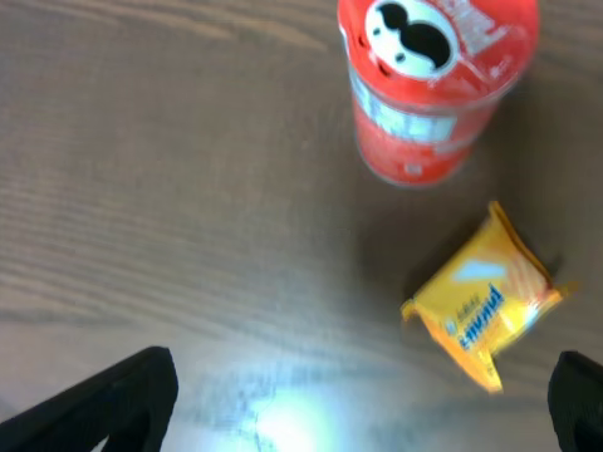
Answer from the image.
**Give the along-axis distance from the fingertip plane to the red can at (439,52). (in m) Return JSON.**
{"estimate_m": 0.083}

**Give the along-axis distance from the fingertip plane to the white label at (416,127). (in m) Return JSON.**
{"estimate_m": 0.086}

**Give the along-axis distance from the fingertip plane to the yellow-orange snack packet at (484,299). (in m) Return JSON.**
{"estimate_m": 0.091}

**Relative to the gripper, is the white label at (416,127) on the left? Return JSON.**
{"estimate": false}

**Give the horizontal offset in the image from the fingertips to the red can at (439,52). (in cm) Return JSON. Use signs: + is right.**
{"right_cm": 2.8}

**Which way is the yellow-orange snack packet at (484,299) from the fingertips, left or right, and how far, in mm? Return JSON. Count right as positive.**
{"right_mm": 61}

